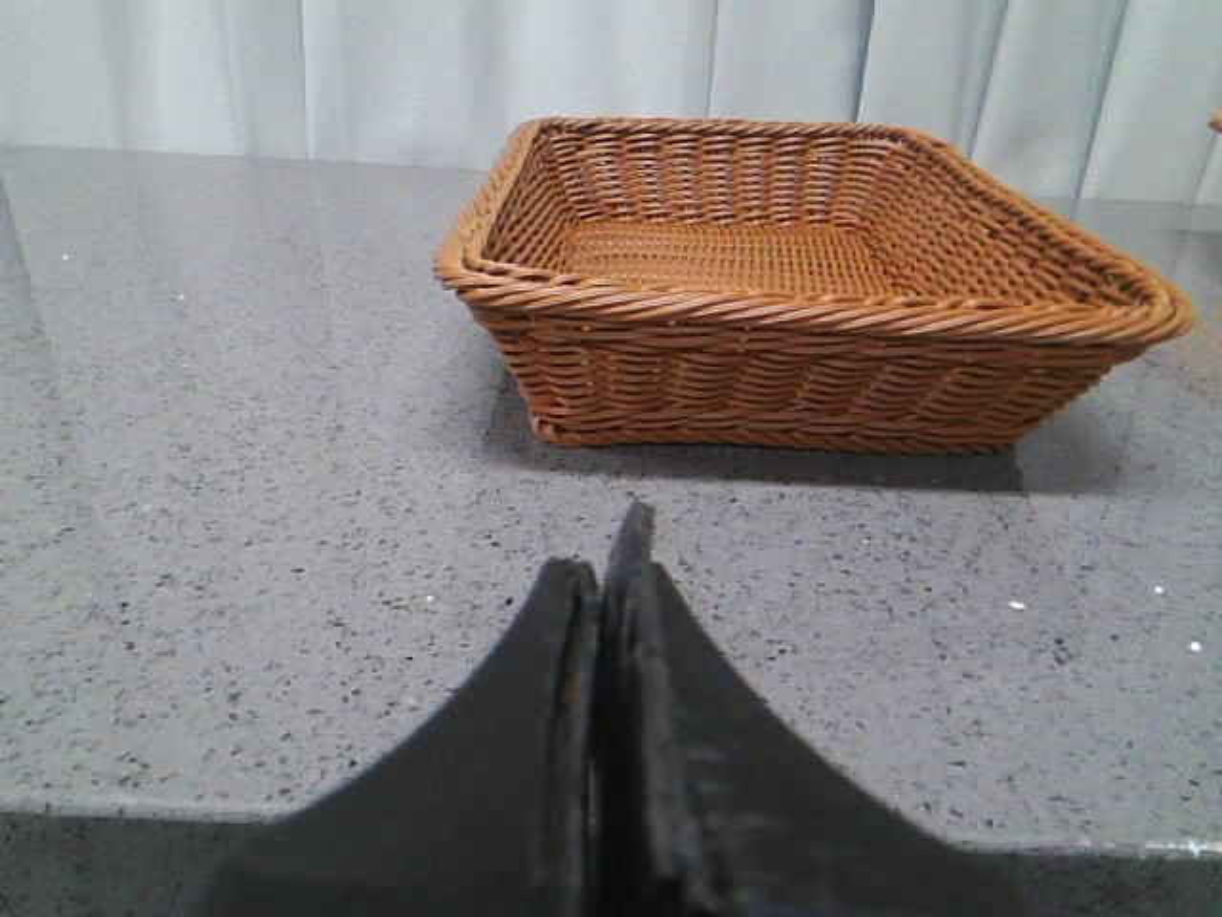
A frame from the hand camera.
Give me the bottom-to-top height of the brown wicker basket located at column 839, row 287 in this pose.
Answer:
2.7 in
